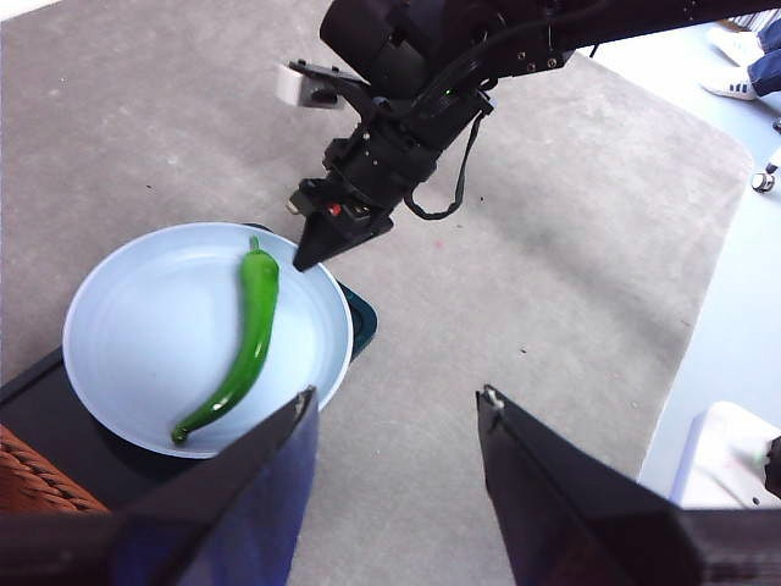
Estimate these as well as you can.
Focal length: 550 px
Query: Which side, right or left, should the arm veer to deliberately nudge the green pepper at <244, 349>?
Result: Left.
Query: If the image centre were the origin and the x-axis pointed right, would the blue plate at <134, 329>'s x value be positive or negative?
Result: Negative.
Query: Which half, bottom or top, does the blue plate at <134, 329> occupy after the frame is given a three-quarter turn clockwise?
Result: Bottom.
